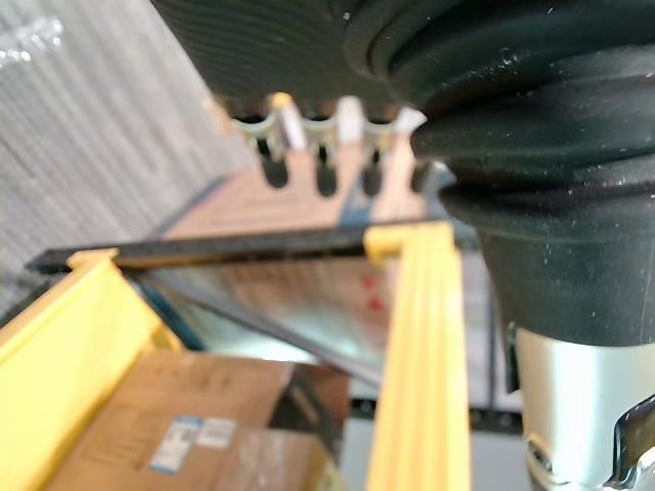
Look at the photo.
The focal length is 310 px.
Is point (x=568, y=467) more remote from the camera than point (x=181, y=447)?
Nope.
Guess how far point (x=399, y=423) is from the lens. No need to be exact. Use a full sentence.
The camera sees point (x=399, y=423) at a depth of 205 mm.
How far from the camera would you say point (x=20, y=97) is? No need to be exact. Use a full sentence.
In camera coordinates, point (x=20, y=97) has a depth of 516 mm.
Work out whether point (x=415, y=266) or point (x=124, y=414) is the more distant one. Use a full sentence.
Of point (x=415, y=266) and point (x=124, y=414), the one with the larger depth is point (x=124, y=414).
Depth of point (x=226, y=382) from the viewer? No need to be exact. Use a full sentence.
The camera is separated from point (x=226, y=382) by 429 mm.
